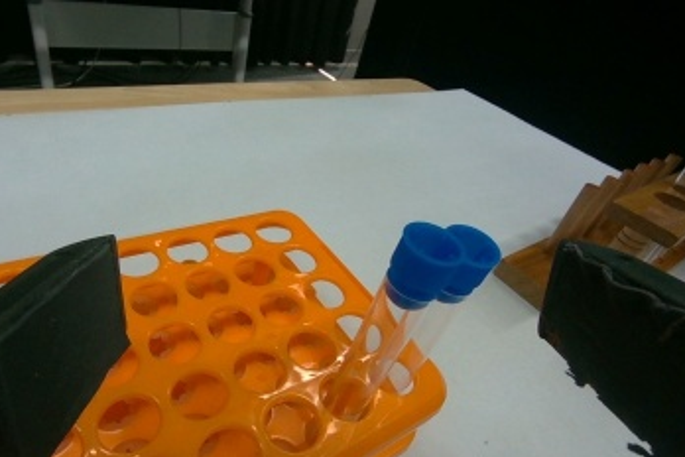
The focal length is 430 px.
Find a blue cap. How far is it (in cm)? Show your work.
Location: (428, 253)
Edges: (404, 308), (441, 228)
Apparent size = sqrt((441 - 404)^2 + (308 - 228)^2) = 88 px
Physical size: about 2.3 cm
Depth = focal length * physical size / apparent size = 430 * 2.3 / 88 = 11.2 cm
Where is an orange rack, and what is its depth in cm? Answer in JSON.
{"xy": [247, 300], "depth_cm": 17.6}
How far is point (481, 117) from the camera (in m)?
0.57
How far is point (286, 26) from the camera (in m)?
2.32
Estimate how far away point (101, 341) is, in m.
0.08
